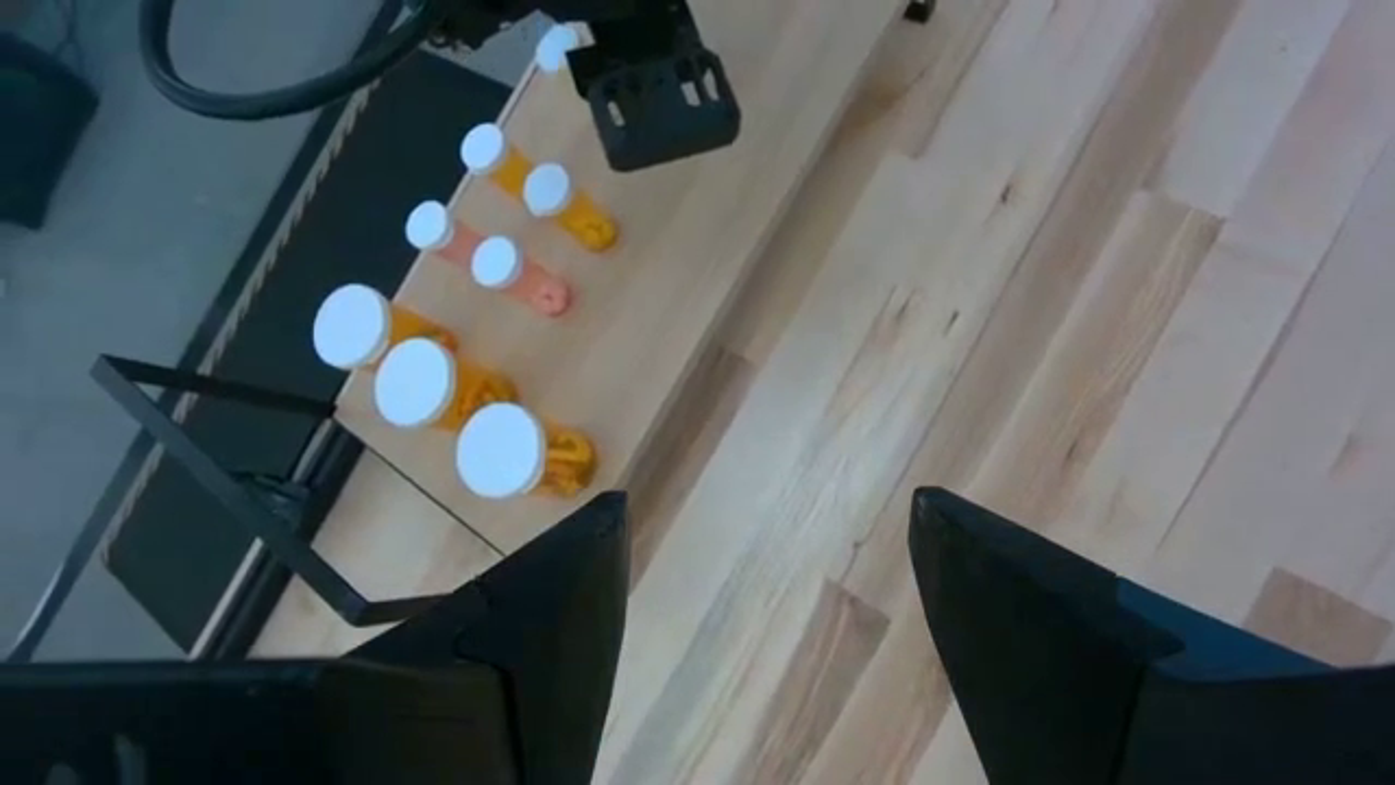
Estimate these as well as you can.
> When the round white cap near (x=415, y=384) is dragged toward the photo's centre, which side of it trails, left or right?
Left.
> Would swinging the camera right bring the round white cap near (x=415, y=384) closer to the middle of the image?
No.
